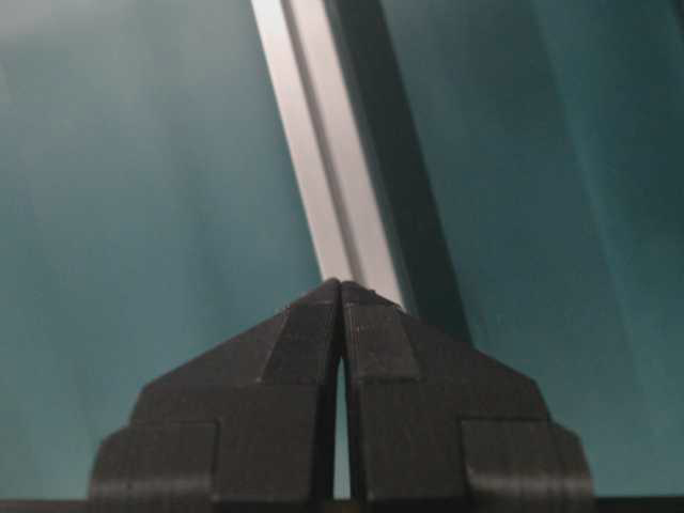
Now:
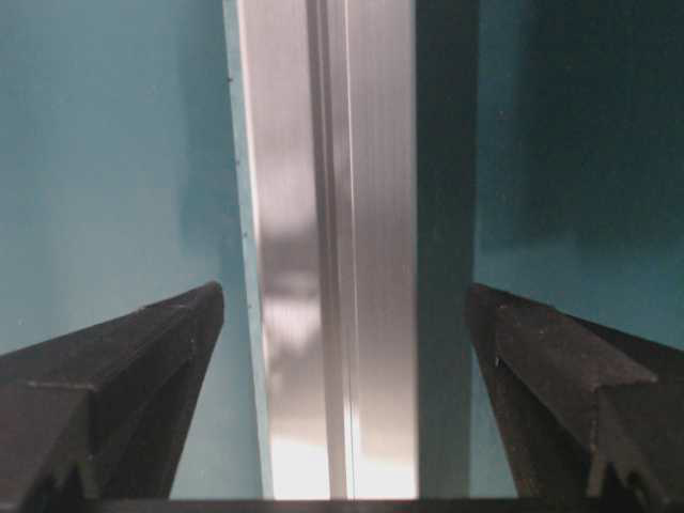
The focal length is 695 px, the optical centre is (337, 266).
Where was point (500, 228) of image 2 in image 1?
[453, 210]
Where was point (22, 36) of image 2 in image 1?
[198, 172]
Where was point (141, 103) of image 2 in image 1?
[256, 190]
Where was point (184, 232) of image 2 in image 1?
[286, 252]
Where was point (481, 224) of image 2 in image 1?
[442, 211]
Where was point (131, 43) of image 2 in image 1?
[248, 163]
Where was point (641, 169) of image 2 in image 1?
[521, 160]
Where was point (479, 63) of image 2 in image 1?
[417, 129]
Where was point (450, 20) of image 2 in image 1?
[397, 113]
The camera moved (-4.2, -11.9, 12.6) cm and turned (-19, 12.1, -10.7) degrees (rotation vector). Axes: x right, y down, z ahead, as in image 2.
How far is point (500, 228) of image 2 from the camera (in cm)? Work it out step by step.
Same point in image 1: (453, 210)
Lens distortion: small
Without the rotation = (453, 210) rotated by (19, -12.1, 10.7) degrees = (340, -23)
Disparity in y = -23 - 228 = -251 px
Pixels from centre = -23 - 266 = -289 px
Depth = (focal length * move down - pixels from centre * move ahead) / disparity = (695 * (-11.9) - (-289) * 12.6) / (-251) = (-8270.5 - (-3641.4)) / (-251) = -4629.1 / (-251) = 18.4 cm
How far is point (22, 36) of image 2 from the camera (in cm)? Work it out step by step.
Same point in image 1: (198, 172)
Lens distortion: small
Without the rotation = (198, 172) rotated by (19, -12.1, 10.7) degrees = (57, -146)
Disparity in y = -146 - 36 = -182 px
Pixels from centre = -146 - 266 = -412 px
Depth = (focal length * move down - pixels from centre * move ahead) / disparity = (695 * (-11.9) - (-412) * 12.6) / (-182) = (-8270.5 - (-5191.2)) / (-182) = -3079.3 / (-182) = 16.9 cm
